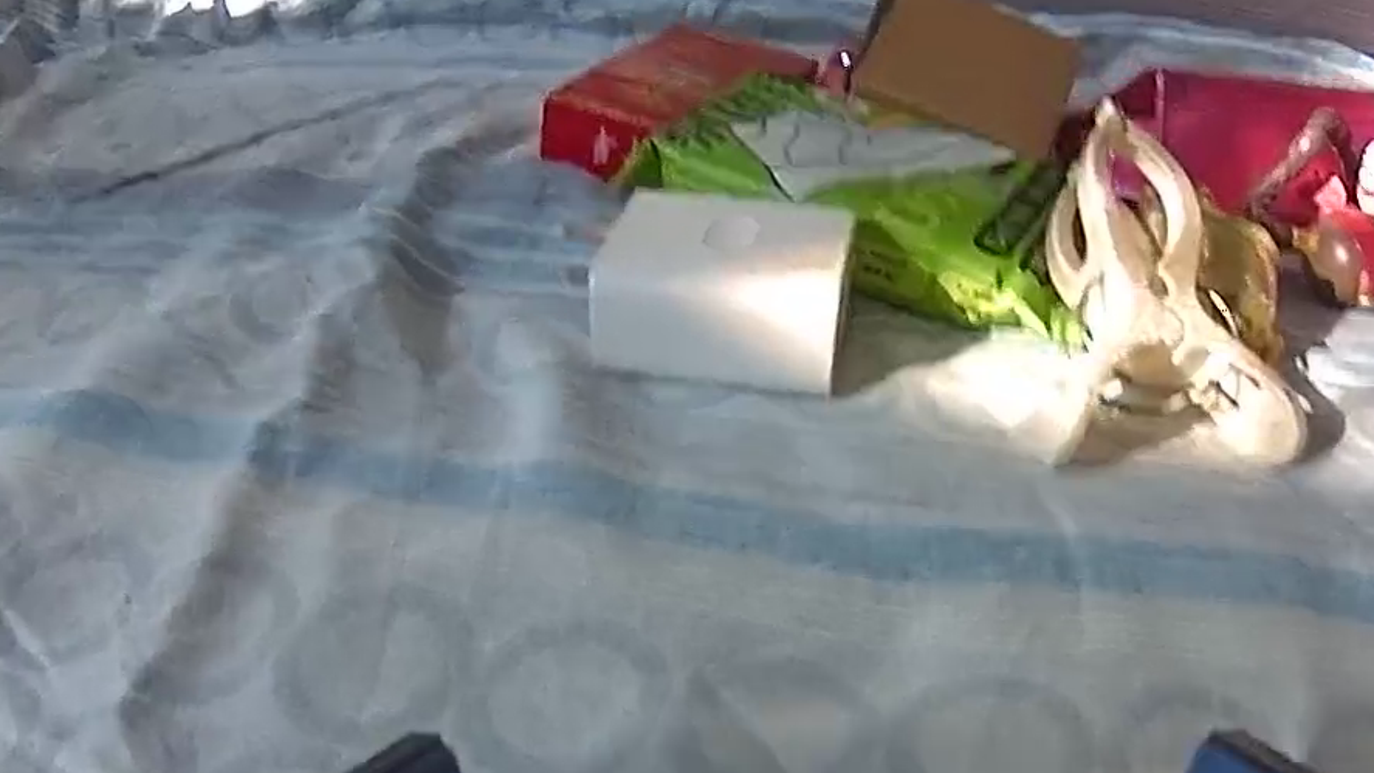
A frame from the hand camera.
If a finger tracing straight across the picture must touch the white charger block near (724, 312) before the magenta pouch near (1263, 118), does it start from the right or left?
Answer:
Left.
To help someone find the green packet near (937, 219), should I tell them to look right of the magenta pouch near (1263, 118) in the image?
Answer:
No.
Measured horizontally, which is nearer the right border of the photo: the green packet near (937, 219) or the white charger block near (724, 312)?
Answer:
The green packet.
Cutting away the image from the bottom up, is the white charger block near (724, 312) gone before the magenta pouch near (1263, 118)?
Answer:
Yes.
